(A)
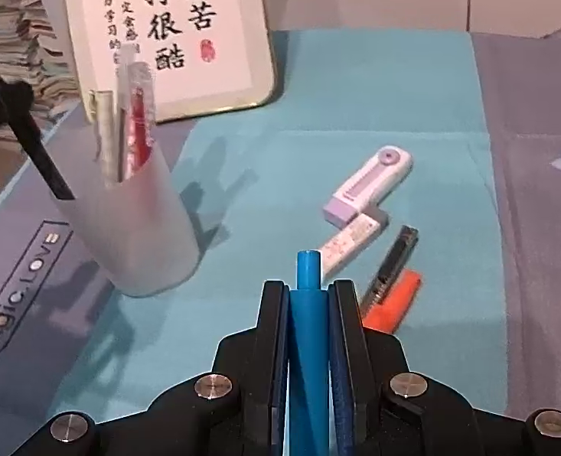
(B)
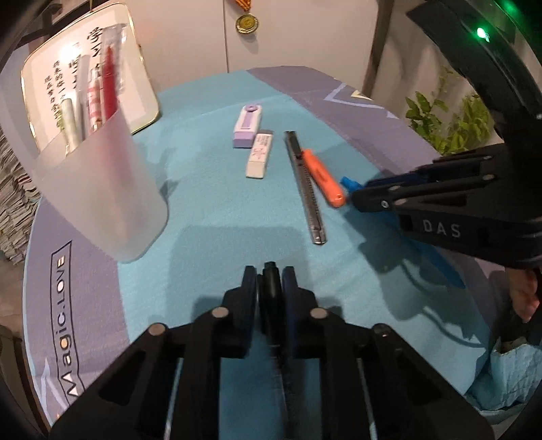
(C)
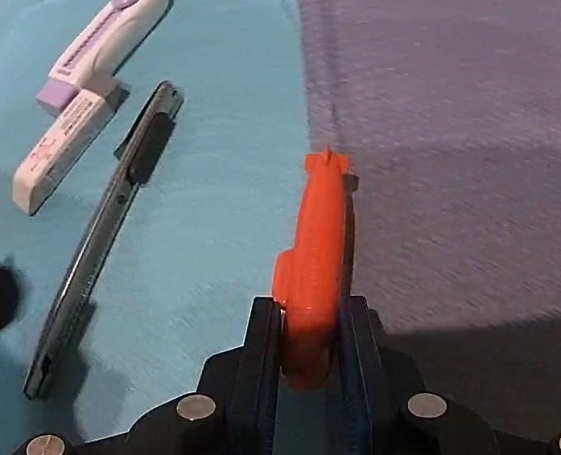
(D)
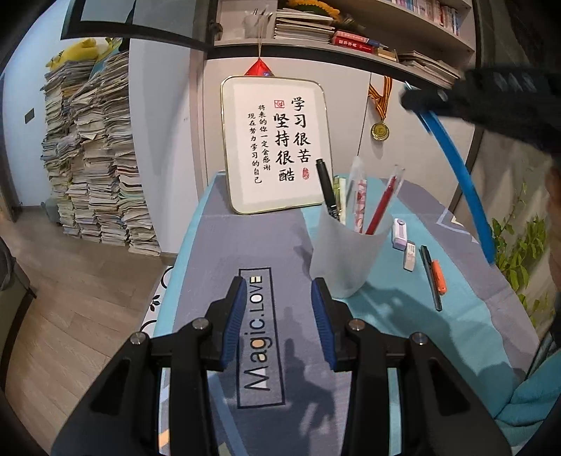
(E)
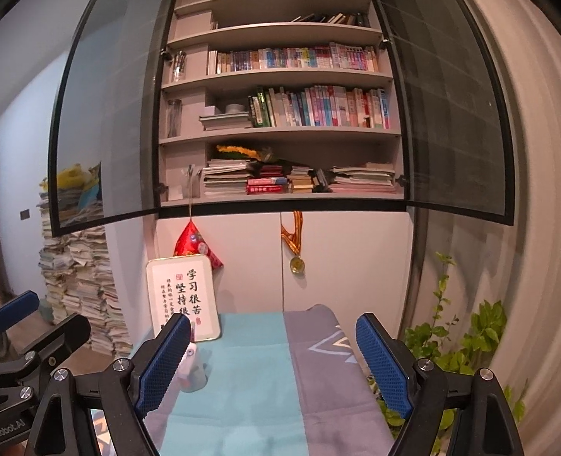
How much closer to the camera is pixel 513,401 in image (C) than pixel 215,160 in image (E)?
0.85 meters
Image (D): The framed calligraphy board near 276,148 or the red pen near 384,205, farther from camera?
the framed calligraphy board
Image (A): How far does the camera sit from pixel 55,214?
0.37 meters
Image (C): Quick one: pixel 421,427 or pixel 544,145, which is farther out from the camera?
pixel 544,145
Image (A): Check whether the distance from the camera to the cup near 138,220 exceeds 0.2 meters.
yep
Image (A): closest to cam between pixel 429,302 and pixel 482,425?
pixel 482,425
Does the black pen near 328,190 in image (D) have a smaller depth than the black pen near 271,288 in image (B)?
nope
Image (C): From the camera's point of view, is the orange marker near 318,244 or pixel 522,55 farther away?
pixel 522,55
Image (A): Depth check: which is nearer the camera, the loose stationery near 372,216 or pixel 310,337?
pixel 310,337
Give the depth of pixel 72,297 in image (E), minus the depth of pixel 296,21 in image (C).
0.84 meters
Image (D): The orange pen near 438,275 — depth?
0.25 meters
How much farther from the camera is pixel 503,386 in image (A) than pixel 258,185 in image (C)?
0.06 meters
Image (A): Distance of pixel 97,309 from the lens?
0.30 meters
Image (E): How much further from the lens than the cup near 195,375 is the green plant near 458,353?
0.08 meters
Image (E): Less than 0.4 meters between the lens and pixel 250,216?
nope
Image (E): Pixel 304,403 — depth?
0.37 meters
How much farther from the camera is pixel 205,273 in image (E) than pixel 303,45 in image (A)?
0.15 meters
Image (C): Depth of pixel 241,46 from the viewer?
0.19 meters
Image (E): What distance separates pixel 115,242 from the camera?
0.85 meters
